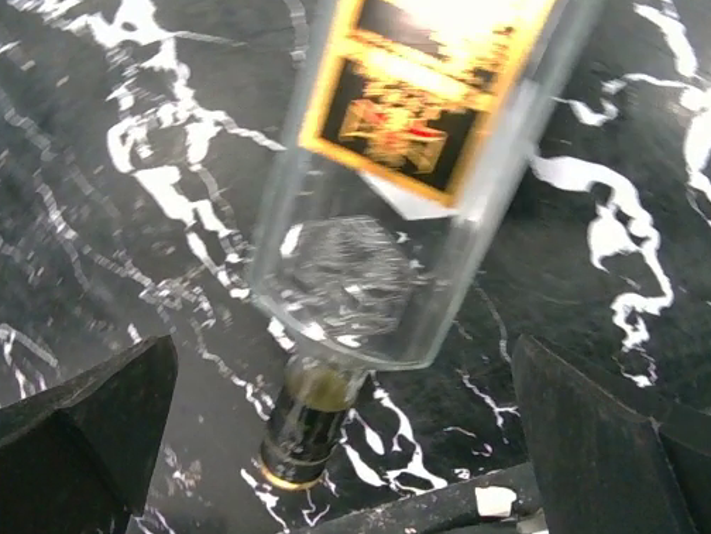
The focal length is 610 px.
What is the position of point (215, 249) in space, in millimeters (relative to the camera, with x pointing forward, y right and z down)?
(268, -62, -8)

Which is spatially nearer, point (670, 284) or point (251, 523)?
point (670, 284)

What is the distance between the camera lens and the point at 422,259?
17.1cm

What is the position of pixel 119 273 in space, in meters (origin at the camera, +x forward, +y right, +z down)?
(0.291, -0.113, 0.003)

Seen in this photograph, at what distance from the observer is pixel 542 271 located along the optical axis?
0.748 feet

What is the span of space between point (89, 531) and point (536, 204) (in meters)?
0.174

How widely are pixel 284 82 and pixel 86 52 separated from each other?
0.088 meters

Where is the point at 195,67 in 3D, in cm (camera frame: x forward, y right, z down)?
(23.7, -6.2, -7.7)

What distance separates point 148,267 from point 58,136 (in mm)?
70

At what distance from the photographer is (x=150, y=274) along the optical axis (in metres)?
0.285

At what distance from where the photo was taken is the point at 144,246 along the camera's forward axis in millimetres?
280

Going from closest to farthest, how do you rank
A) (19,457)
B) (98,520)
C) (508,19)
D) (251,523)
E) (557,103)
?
(19,457) < (98,520) < (508,19) < (557,103) < (251,523)

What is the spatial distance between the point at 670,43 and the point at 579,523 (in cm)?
14.9

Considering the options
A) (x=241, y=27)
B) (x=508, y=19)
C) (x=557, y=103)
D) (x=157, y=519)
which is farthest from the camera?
(x=157, y=519)

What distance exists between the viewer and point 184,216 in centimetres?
26.6

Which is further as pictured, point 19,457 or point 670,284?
point 670,284

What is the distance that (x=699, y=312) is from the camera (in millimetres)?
217

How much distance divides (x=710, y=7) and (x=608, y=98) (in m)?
0.036

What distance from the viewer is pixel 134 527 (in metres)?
0.369

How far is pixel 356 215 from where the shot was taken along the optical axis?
0.560ft

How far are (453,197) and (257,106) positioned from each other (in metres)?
0.107

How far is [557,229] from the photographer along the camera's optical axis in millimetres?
220

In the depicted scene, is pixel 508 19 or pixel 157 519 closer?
pixel 508 19
